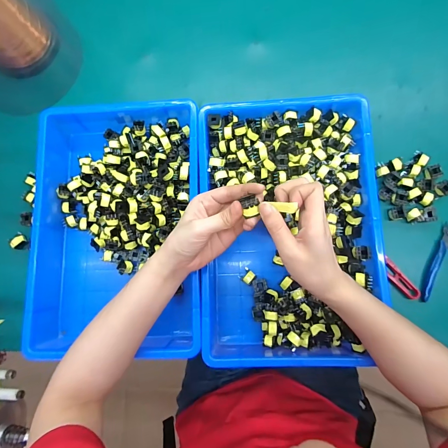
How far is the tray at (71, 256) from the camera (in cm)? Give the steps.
Opposite edges: (139, 102), (139, 358)
Physical size ≈ 39.7 cm
Apparent size = 358 - 102 = 256 px
Focal length ≈ 290 px
Depth = focal length * physical size / apparent size = 290 * 39.7 / 256 = 45.0 cm
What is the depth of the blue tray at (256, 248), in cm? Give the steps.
Opposite edges: (296, 98), (296, 365)
Physical size ≈ 39.6 cm
Apparent size = 365 - 98 = 267 px
Depth = focal length * physical size / apparent size = 290 * 39.6 / 267 = 43.0 cm
